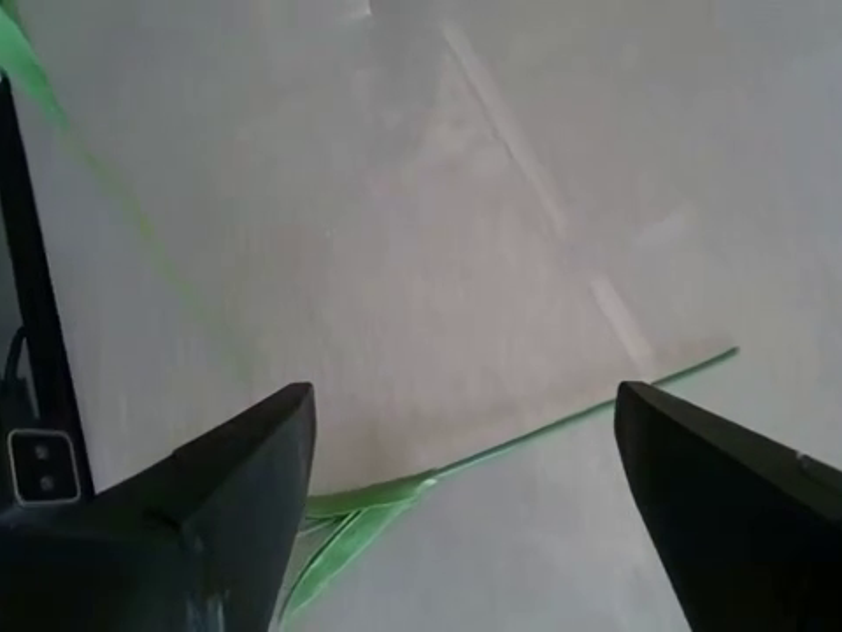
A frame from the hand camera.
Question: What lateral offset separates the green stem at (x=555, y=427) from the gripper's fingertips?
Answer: right by 67 millimetres

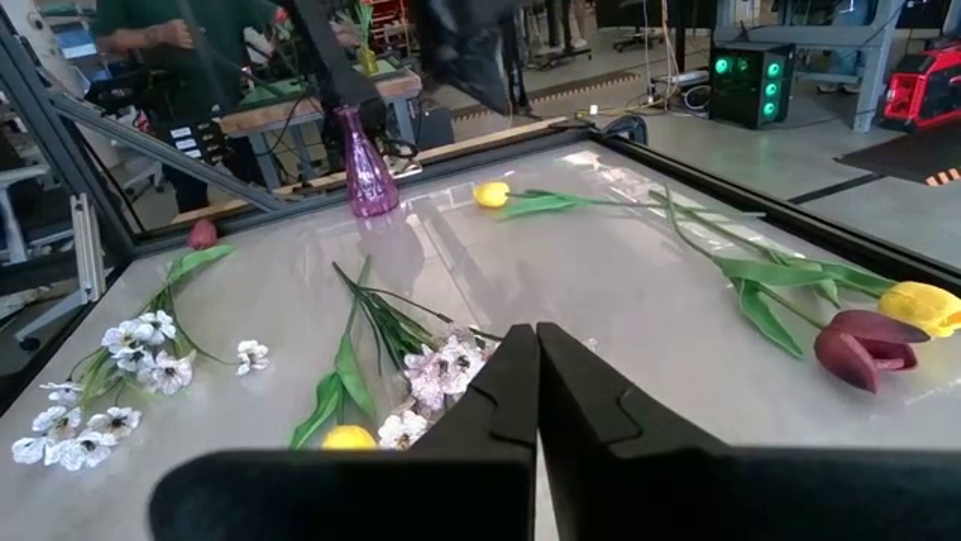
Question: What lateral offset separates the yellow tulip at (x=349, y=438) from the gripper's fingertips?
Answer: left by 85 millimetres

